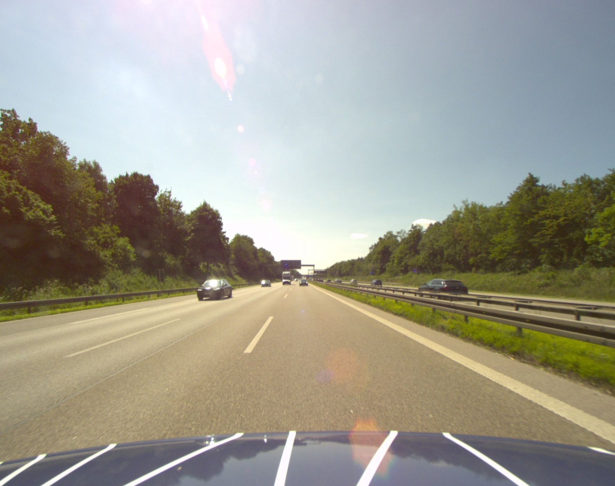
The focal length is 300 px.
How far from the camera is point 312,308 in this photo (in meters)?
15.4

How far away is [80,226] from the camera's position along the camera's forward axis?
29636 mm

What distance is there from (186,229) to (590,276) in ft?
189

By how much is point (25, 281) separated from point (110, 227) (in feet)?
76.6

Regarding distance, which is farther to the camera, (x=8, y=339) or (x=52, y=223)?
(x=52, y=223)

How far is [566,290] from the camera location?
101 feet

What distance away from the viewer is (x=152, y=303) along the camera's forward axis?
22.2 metres

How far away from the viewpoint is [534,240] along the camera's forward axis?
40077 mm

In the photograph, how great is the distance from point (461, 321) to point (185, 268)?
4911cm

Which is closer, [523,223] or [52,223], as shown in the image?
[52,223]

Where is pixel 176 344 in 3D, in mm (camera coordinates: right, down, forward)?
(-3501, 2690, 7508)

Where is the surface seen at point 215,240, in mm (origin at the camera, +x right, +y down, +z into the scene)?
(-17516, -287, 55987)

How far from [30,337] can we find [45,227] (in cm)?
1780

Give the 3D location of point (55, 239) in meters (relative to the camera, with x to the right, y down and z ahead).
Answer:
(-20.07, -0.20, 22.98)

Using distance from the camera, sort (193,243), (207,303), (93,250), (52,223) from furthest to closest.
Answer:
1. (193,243)
2. (93,250)
3. (52,223)
4. (207,303)

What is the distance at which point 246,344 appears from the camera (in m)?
7.30

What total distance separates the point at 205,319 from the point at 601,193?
5013 centimetres

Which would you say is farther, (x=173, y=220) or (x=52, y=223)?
(x=173, y=220)

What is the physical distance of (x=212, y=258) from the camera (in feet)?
183

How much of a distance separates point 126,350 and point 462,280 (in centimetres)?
5317

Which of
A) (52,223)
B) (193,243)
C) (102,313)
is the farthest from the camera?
(193,243)

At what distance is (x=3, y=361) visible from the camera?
5979 millimetres

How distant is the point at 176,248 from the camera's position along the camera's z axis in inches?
2117
